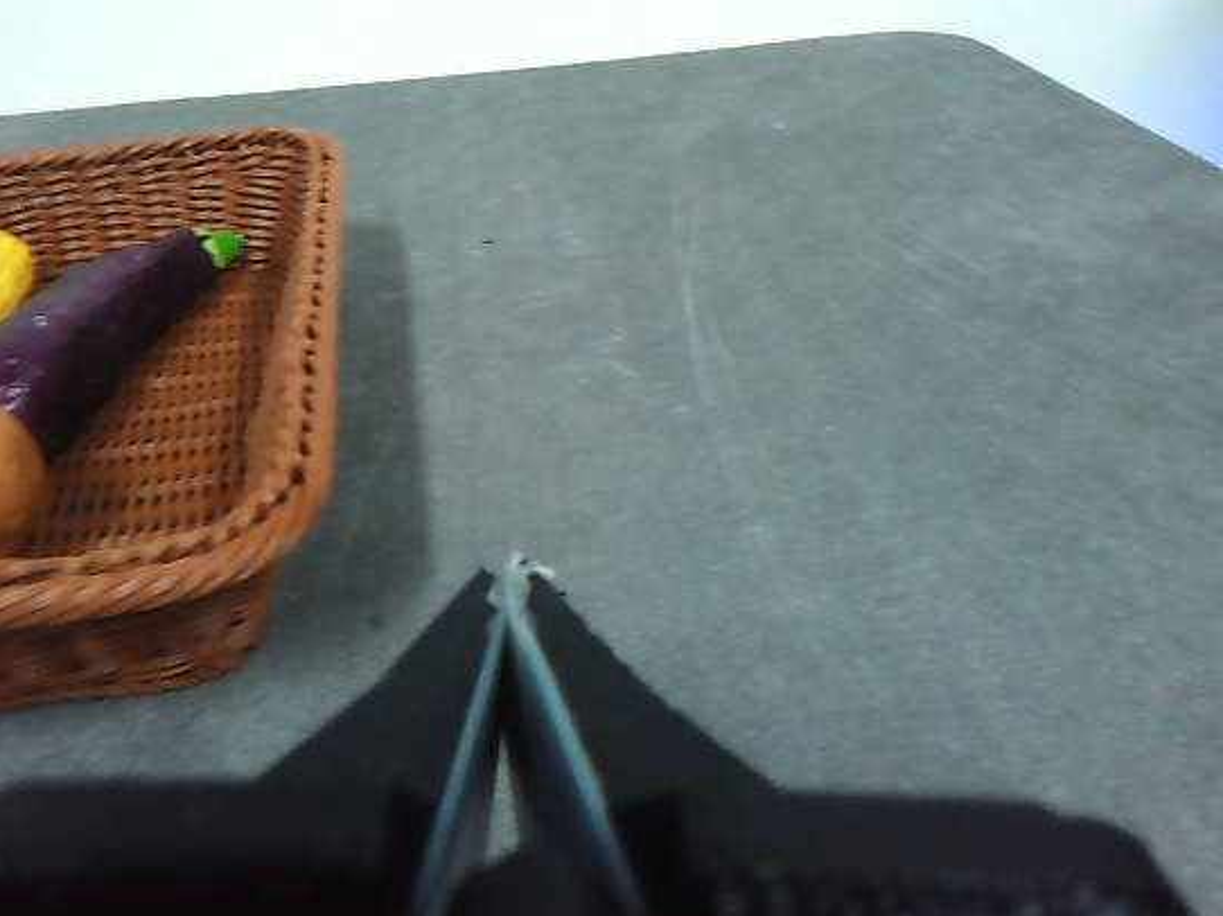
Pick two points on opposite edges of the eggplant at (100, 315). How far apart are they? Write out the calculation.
Actual span ≈ 3.7 cm
Endpoints: (60, 278), (141, 353)
Span in pixels = sqrt((141 - 60)^2 + (353 - 278)^2) = 110 px
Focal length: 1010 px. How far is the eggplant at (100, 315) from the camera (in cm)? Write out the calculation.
Distance = focal length * actual span / span in pixels = 1010 * 3.7 / 110 = 34.0 cm
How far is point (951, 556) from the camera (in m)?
0.299
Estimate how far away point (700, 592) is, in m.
0.292
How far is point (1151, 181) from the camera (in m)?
0.506
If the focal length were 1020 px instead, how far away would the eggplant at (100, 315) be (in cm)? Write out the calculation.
Distance = focal length * actual span / span in pixels = 1020 * 3.7 / 110 = 34.3 cm
